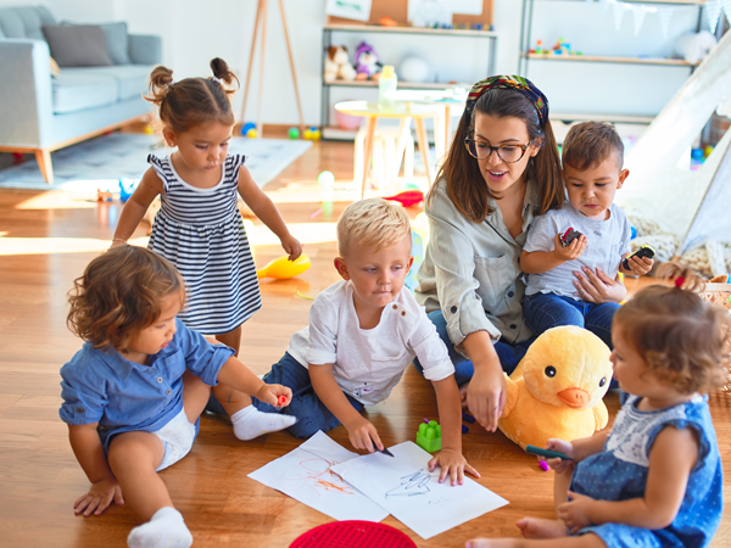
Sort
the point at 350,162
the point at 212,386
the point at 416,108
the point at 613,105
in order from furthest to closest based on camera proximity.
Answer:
the point at 613,105 > the point at 350,162 > the point at 416,108 > the point at 212,386

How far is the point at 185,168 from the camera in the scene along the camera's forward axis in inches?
56.5

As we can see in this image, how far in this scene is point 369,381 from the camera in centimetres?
134

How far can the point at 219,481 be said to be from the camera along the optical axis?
1182mm

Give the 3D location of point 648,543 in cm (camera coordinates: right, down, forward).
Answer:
(34, 33, 87)

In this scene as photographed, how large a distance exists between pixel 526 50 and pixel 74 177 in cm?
286

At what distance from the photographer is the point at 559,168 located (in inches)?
59.1

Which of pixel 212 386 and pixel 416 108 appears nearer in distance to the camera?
pixel 212 386

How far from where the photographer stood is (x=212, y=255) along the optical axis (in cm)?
147

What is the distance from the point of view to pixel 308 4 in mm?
4871

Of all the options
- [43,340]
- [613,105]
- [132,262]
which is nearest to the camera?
[132,262]

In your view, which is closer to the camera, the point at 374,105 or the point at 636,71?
the point at 374,105

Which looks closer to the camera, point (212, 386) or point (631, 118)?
point (212, 386)

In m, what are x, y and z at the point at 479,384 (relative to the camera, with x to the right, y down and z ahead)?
(0.19, 0.18, 1.19)

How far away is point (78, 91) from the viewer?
3533 mm

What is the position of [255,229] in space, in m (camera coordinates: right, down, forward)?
(-0.41, -0.17, 2.73)

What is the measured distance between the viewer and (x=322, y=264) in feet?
7.71

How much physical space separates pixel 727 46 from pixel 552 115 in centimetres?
227

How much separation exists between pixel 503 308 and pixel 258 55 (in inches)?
153

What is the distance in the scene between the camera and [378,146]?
10.9ft

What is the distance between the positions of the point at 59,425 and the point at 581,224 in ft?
3.56

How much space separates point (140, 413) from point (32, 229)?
1754mm

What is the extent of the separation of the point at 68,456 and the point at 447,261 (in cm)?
76
